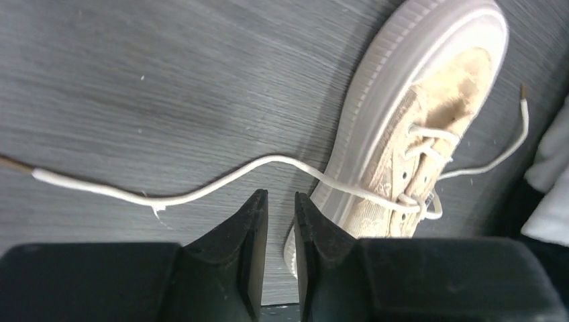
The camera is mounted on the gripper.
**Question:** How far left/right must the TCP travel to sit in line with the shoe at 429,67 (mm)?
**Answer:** right 87

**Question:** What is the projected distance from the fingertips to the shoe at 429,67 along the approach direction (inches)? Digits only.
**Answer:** 2.7

